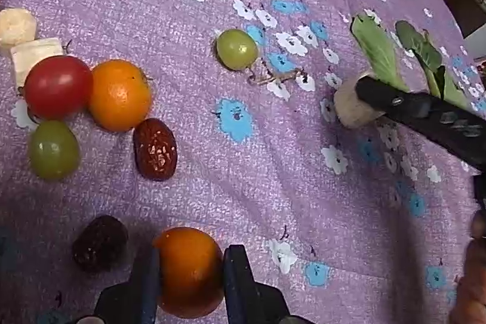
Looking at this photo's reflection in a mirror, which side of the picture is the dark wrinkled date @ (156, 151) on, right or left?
right
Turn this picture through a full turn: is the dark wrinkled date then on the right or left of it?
left
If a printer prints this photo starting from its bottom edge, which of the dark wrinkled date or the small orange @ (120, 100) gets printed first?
the dark wrinkled date
